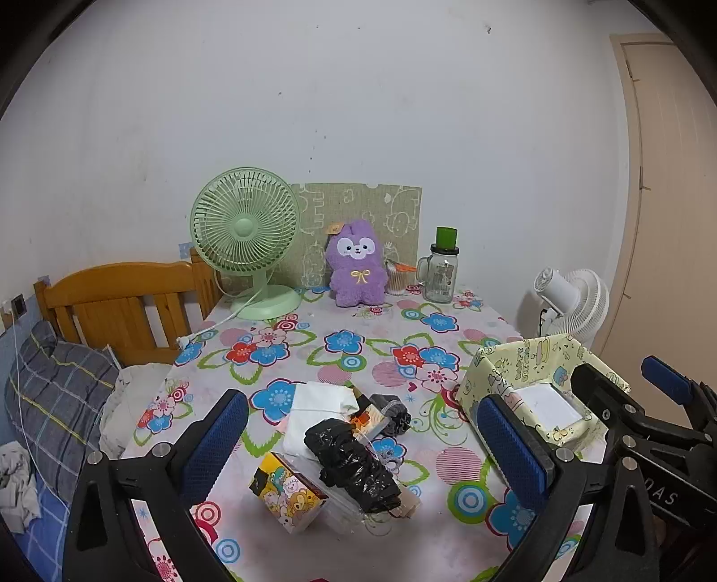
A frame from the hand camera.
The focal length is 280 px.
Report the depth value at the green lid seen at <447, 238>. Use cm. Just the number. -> 61.4
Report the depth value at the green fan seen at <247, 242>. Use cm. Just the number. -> 46.1
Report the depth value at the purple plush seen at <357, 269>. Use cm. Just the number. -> 62.6
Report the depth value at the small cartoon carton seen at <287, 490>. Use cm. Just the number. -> 20.6
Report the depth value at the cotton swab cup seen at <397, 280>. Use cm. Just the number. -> 69.8
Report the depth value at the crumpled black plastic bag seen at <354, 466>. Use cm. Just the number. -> 22.7
